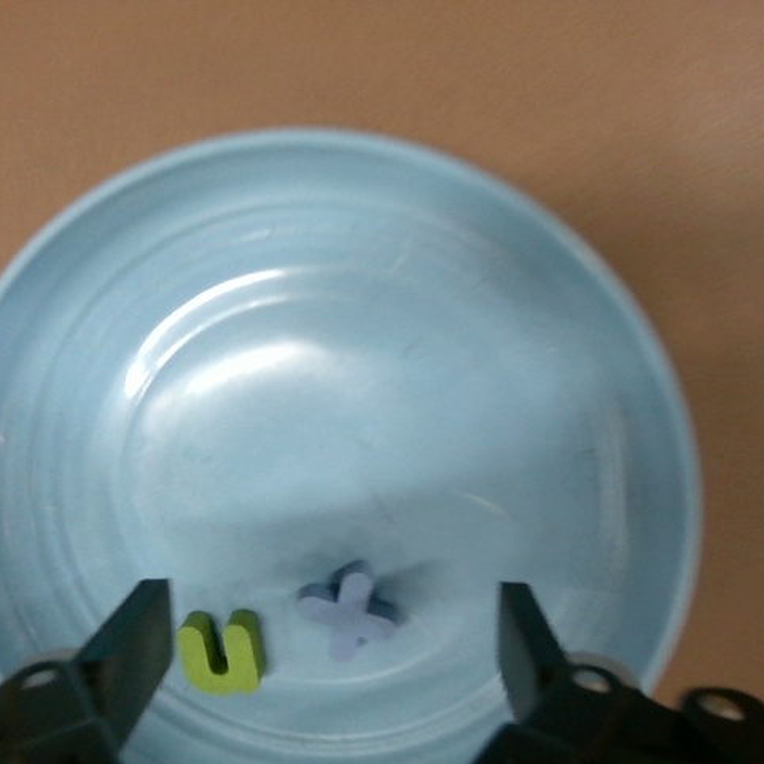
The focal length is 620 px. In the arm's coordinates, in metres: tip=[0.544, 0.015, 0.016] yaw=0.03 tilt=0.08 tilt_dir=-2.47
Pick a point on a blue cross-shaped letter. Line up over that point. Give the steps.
Blue cross-shaped letter: pixel (344, 605)
Spot straight below the gripper: (341, 591)
Error right in the picture ≈ 0.000 m
Error up in the picture ≈ -0.005 m
Picture right, in the arm's axes = (cos(yaw), sin(yaw)) = (cos(0.03), sin(0.03)) = (1.000, 0.030)
Picture up, in the arm's axes = (-sin(yaw), cos(yaw)) = (-0.030, 1.000)
Move = error right × picture right + error up × picture up = 0.000 × (1.000, 0.030) + (-0.005) × (-0.030, 1.000) = (0.000, -0.005) m
New position = tip + move = (0.544, 0.015) + (0.000, -0.005) = (0.544, 0.010) m
Length of the move = √(0.000² + (-0.005)²) = 0.005 m
Lined up already (within 0.02 m)? 0.005 < 0.02, so yes
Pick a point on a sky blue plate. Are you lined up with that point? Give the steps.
Sky blue plate: pixel (295, 354)
Spot straight below the gripper: (341, 591)
Error right in the picture ≈ -0.012 m
Error up in the picture ≈ 0.070 m
Picture right, in the arm's axes = (cos(yaw), sin(yaw)) = (cos(0.03), sin(0.03)) = (1.000, 0.030)
Picture up, in the arm's axes = (-sin(yaw), cos(yaw)) = (-0.030, 1.000)
Move = error right × picture right + error up × picture up = -0.012 × (1.000, 0.030) + 0.070 × (-0.030, 1.000) = (-0.014, 0.070) m
New position = tip + move = (0.544, 0.015) + (-0.014, 0.070) = (0.530, 0.085) m
Length of the move = √((-0.014)² + 0.070²) = 0.071 m
Lined up (within 0.02 m)? 0.071 ≥ 0.02, so no
